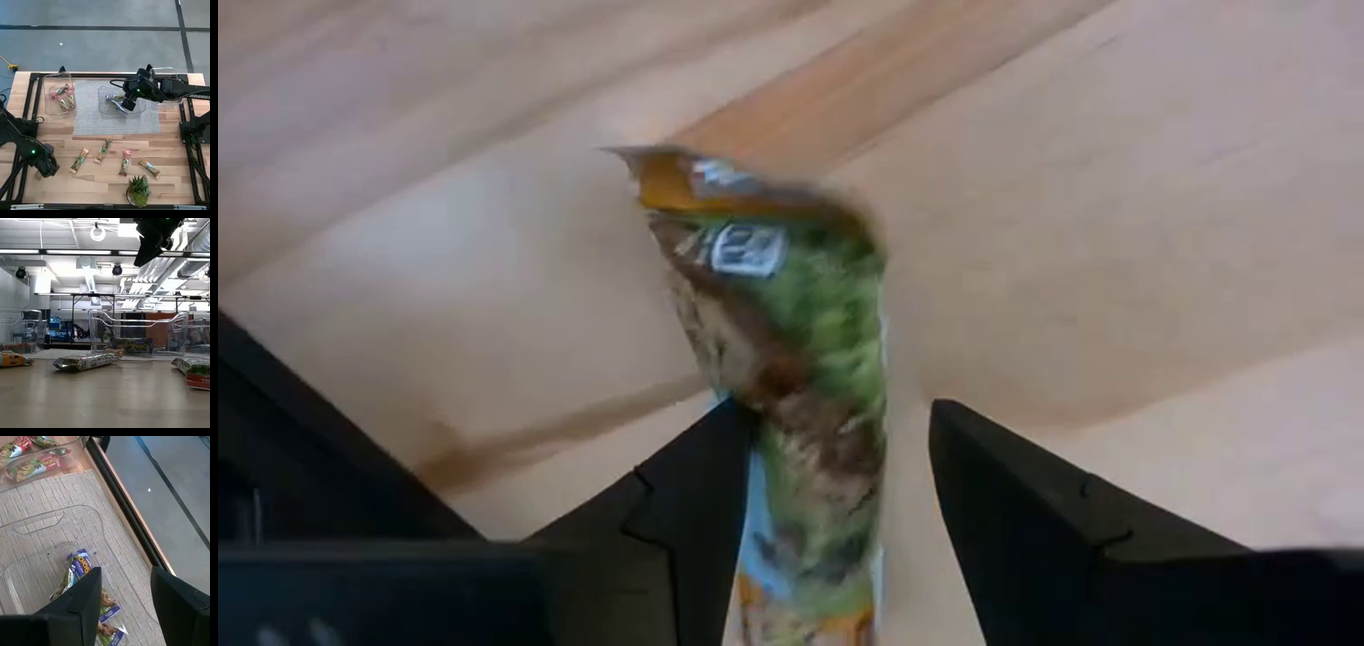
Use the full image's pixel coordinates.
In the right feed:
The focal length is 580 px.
How far left or right should I steer the arm to line up with the green-and-orange bar at column 789, row 342? Answer in m.
0.011 to the left

I'd like to know the vertical offset, gripper frame, from my fingers' line to the green-and-orange bar at column 789, row 342. Answer in m.
0.021 up

